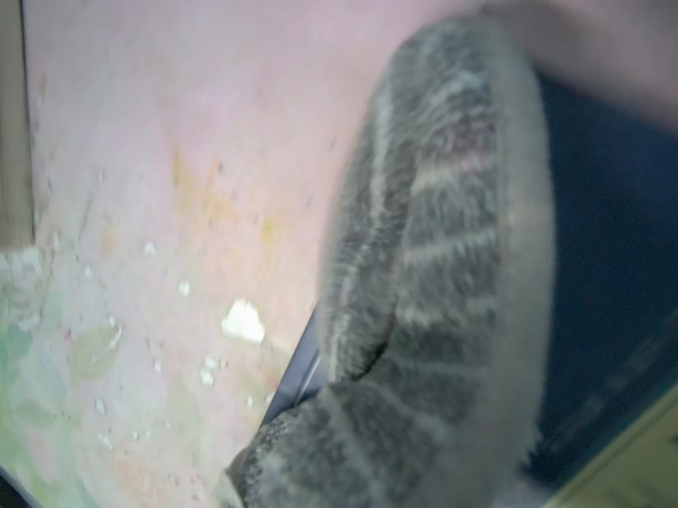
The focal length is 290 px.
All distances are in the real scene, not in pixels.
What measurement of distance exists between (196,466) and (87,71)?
0.585 ft

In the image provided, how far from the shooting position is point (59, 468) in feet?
0.682

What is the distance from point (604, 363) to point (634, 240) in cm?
3.2

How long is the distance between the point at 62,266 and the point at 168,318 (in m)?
0.073

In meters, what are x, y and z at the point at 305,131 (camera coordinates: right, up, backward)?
(-0.011, 0.038, -0.096)

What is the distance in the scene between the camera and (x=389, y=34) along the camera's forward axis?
81 millimetres

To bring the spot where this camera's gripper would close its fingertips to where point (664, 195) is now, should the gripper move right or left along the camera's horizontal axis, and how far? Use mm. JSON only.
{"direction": "right", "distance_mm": 71}

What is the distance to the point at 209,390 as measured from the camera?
0.136 meters

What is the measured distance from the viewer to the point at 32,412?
20.5 centimetres

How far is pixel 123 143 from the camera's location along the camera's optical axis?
4.96 inches

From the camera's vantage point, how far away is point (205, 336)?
0.428 feet

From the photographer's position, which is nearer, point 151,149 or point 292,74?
point 292,74

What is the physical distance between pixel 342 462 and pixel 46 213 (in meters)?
0.183

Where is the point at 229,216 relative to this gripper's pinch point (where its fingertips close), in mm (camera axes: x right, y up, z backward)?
(-48, 66, -19)

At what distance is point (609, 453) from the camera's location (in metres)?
0.073

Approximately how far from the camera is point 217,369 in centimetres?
13.2

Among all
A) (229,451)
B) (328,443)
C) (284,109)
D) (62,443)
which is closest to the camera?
(328,443)

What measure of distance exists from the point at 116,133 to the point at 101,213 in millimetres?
37

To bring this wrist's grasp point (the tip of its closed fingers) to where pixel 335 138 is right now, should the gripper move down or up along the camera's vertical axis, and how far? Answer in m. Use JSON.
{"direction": "up", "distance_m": 0.087}

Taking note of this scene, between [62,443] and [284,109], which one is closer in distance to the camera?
[284,109]

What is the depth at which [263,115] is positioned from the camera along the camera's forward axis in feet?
0.329

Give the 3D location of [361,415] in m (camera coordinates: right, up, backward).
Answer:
(0.006, -0.040, -0.074)

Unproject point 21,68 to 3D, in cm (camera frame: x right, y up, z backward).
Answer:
(-13.7, 7.5, -13.3)

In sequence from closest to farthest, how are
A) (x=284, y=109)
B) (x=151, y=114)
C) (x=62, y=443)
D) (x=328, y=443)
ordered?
(x=328, y=443) < (x=284, y=109) < (x=151, y=114) < (x=62, y=443)

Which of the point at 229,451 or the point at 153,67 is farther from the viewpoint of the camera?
the point at 229,451

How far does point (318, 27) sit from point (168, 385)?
159 millimetres

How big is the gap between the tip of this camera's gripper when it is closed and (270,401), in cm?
4.5
